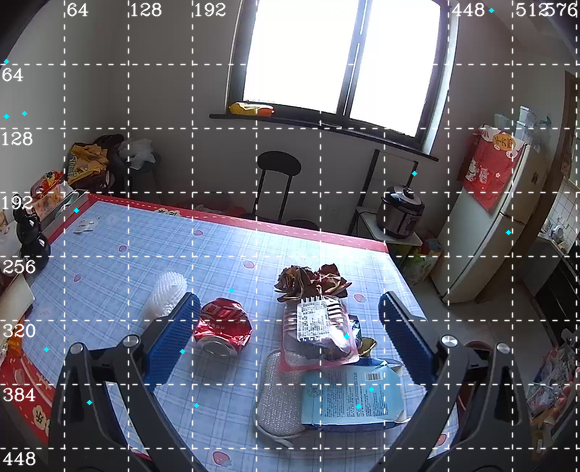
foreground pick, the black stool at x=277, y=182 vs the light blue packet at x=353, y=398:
The light blue packet.
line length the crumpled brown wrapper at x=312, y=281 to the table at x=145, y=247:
17.4 in.
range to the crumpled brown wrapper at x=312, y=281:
16.8 in.
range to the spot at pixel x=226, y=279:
19.0 in.
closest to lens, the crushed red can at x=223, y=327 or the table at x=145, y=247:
The crushed red can.
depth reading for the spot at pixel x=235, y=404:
10.6 in.
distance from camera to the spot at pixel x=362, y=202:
61.8 in.
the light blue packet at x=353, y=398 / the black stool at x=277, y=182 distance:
51.7 in.
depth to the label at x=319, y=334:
12.2 in.
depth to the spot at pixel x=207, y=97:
42.1 in.
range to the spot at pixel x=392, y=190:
50.2 in.
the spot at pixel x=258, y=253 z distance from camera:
22.4 in.
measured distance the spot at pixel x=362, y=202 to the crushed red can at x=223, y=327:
56.2 in.
